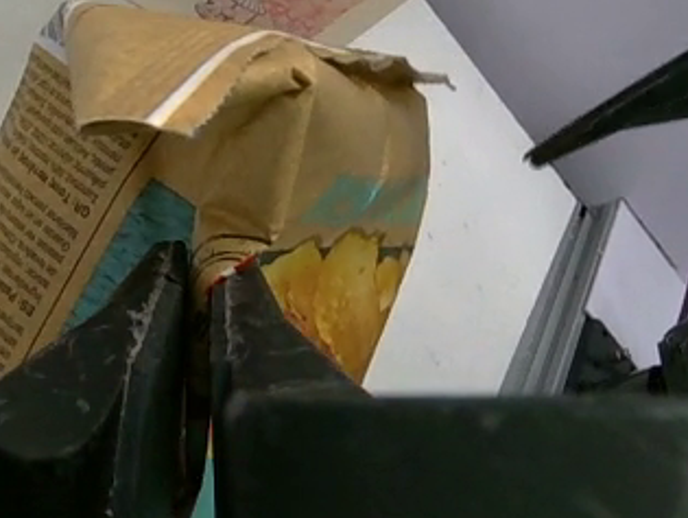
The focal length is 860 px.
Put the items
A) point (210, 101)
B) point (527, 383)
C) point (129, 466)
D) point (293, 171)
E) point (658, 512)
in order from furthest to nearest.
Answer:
1. point (527, 383)
2. point (293, 171)
3. point (210, 101)
4. point (129, 466)
5. point (658, 512)

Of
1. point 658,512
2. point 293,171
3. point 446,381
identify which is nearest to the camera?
point 658,512

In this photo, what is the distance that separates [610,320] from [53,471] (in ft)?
2.532

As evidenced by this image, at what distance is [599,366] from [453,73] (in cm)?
27.1

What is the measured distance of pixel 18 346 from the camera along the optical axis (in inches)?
6.72

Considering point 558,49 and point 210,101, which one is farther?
point 558,49

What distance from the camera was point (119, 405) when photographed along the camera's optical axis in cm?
7.9

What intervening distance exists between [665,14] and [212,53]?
2.405ft

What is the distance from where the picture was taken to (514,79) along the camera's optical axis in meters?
0.854

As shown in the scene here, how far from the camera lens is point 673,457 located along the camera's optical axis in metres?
0.036

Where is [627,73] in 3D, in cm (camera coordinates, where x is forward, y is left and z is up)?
(81.6, -26.0, 17.3)

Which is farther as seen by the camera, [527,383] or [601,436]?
[527,383]

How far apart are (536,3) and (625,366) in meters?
0.334

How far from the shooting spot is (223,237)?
14.2cm

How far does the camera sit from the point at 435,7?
842 mm

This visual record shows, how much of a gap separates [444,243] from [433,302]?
59 mm

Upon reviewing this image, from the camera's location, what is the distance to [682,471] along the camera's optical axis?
3.5 centimetres

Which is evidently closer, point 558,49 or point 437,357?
point 437,357

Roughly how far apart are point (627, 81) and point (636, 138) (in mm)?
59

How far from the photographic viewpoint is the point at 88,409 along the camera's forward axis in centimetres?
7.8

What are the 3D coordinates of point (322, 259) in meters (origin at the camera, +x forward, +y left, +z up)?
(0.188, 0.005, 0.000)

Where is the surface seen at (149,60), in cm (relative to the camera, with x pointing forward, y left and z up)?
(12.8, 3.0, 3.1)

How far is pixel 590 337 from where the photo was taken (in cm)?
72.6
